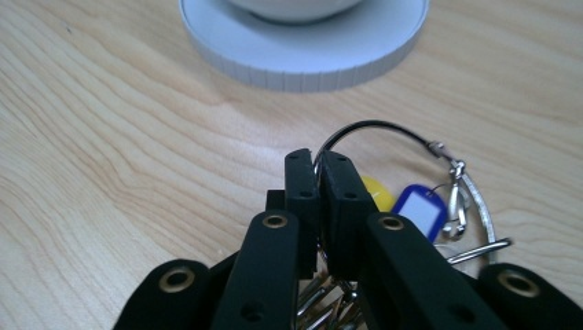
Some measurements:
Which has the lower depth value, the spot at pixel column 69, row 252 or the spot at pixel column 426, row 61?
the spot at pixel column 69, row 252
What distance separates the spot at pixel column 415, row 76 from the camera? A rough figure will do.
approx. 18 centimeters
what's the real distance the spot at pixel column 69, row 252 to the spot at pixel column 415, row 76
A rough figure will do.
approx. 20 centimeters
